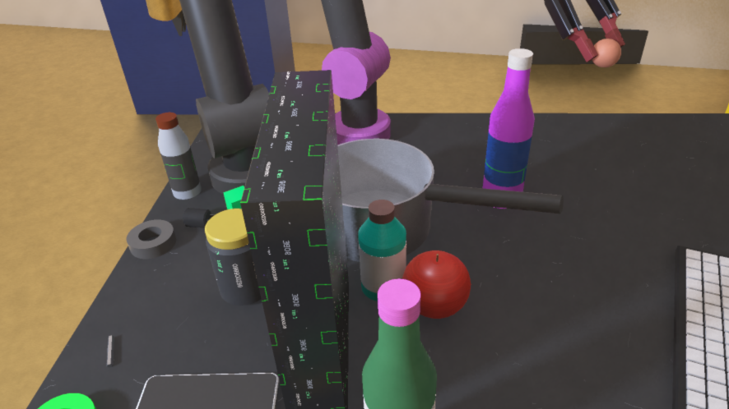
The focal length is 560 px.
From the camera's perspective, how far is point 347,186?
86.5 cm

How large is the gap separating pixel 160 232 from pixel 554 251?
55.5 centimetres

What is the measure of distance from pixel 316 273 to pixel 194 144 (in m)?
0.687

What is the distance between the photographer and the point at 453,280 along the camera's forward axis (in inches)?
24.86

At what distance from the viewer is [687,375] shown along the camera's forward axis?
57.7 centimetres

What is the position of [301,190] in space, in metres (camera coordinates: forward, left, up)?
(0.385, 0.043, 0.009)

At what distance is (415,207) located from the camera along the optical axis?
2.368ft

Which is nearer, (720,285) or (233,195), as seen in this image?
(720,285)

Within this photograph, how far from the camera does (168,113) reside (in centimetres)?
83.4

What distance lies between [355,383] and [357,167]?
1.156 feet

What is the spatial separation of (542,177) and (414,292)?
1.876 ft

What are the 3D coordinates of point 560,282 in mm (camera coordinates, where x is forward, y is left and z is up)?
(713, -250, -99)

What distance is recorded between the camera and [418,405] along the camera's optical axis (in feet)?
1.408

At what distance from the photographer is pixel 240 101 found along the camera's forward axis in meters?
0.828

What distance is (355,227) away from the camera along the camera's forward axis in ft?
2.364

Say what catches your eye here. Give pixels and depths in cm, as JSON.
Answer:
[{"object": "bottle", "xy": [399, 355], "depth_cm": 41.0}, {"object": "ball", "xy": [607, 52], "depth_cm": 73.7}]

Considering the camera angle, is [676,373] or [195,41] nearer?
[676,373]
